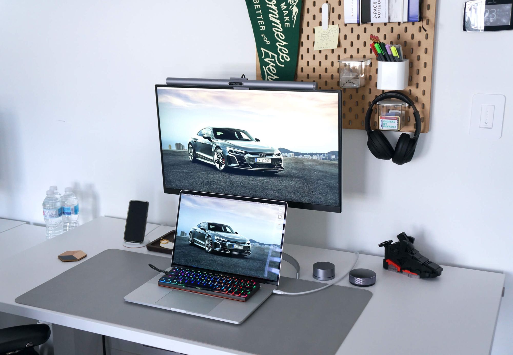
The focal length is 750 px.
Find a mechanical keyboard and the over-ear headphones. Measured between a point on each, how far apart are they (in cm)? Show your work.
Mechanical keyboard: pixel (210, 283), depth ≈ 204.5 cm
Over-ear headphones: pixel (382, 141), depth ≈ 213.6 cm
Difference across the image ≈ 62.6 cm
Depth difference = 213.6 - 204.5 = 9.1 cm
Distance = sqrt(difference across the image^2 + depth difference^2) = sqrt(62.6^2 + 9.1^2) = 63.3 cm
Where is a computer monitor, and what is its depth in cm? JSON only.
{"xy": [252, 143], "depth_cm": 216.7}
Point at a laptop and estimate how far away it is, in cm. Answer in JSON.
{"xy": [220, 257], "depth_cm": 211.9}
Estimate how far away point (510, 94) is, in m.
2.043
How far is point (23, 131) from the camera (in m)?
2.769
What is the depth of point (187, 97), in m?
2.213
